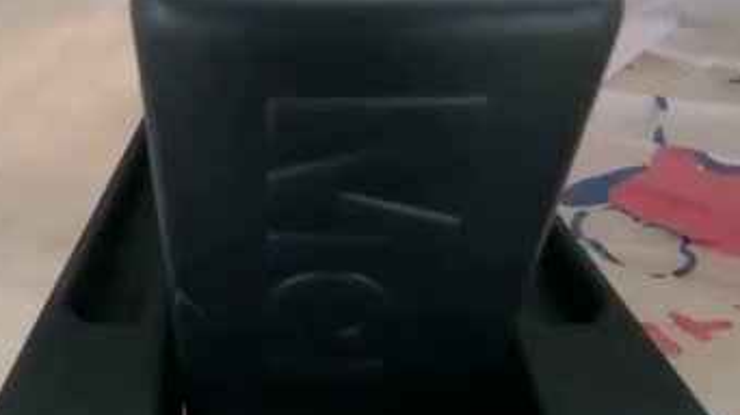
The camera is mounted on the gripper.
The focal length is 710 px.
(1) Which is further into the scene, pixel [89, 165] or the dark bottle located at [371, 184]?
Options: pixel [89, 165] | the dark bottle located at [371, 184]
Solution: pixel [89, 165]
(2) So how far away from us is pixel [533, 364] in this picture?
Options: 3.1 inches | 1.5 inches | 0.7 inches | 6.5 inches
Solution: 3.1 inches
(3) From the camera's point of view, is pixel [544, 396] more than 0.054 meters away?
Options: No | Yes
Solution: Yes
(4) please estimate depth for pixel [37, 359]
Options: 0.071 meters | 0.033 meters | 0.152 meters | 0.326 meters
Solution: 0.071 meters
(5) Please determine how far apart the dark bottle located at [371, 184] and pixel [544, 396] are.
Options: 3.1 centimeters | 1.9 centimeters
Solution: 3.1 centimeters
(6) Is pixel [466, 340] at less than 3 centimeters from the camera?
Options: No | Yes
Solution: No
